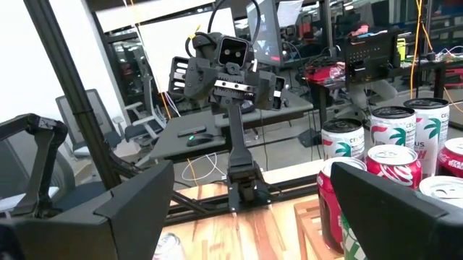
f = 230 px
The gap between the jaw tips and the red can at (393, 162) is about 25.5 centimetres.
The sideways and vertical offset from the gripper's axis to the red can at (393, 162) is 18.2 centimetres to the right and 8.3 centimetres down.
